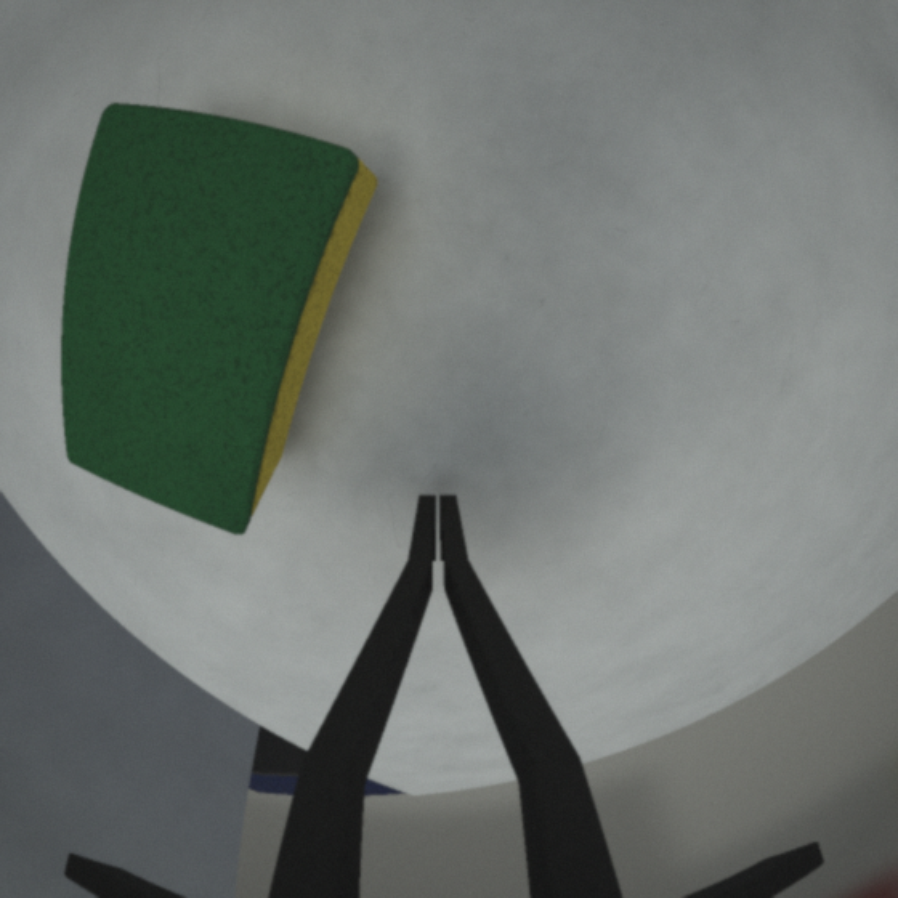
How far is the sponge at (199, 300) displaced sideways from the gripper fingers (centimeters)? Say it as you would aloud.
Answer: Five centimetres left.
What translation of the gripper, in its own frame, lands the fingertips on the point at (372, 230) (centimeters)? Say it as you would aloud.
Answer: Two centimetres left, eight centimetres up, one centimetre forward.
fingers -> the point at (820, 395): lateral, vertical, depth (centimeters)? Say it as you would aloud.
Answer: Seventeen centimetres right, four centimetres up, two centimetres forward.
